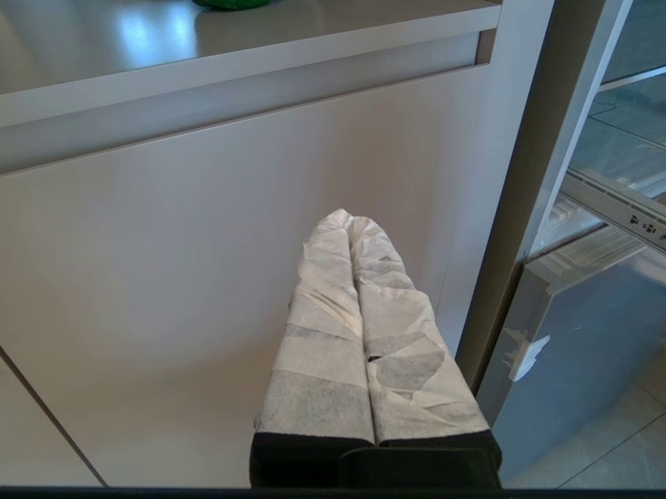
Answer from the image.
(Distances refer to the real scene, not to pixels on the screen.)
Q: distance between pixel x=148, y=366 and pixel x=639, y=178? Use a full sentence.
Measured in 3D, the distance from pixel x=148, y=366 to pixel x=639, y=178 is 73.5cm.
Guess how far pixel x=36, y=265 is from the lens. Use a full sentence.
The distance from the camera to pixel x=36, y=265 is 28.8cm.
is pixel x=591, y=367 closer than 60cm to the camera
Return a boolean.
False
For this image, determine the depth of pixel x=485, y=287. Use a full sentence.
In camera coordinates, pixel x=485, y=287 has a depth of 79.3cm.
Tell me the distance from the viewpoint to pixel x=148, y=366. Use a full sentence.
Pixel x=148, y=366 has a depth from the camera of 40.0cm.
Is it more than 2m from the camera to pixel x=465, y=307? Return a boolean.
False
